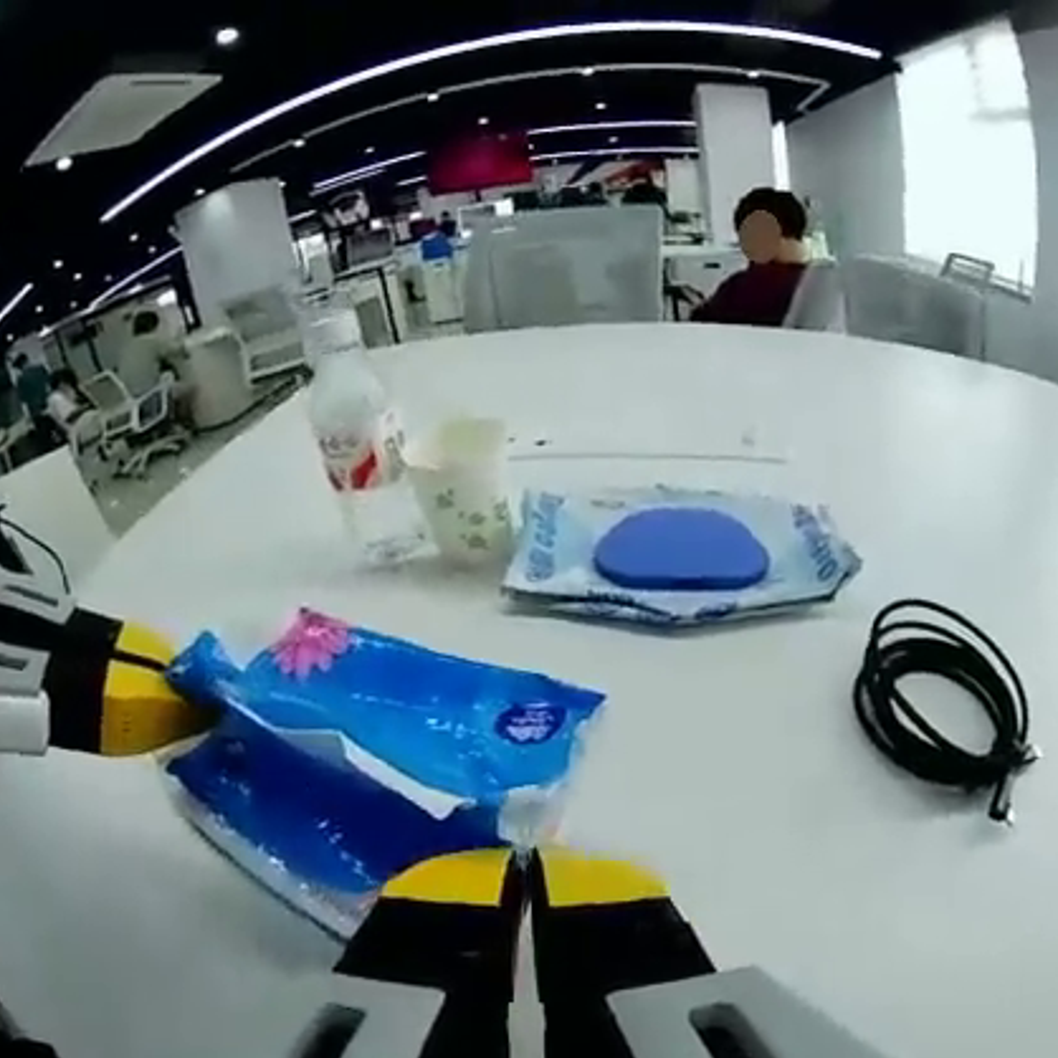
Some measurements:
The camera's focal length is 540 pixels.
### How much is the width of the cup at (459,464)?
A: 116 mm B: 169 mm C: 80 mm D: 55 mm
D: 55 mm

### What's the end-to-end length of the cup at (459,464)?
A: 187 mm B: 397 mm C: 88 mm
C: 88 mm

### Can you measure the cup at (459,464) to the small glossy blue plastic packet at (449,730)?
A: 313 mm B: 498 mm C: 196 mm
C: 196 mm

### What's the depth of the small glossy blue plastic packet at (449,730) in this frame?
A: 163 mm B: 81 mm C: 40 mm
A: 163 mm

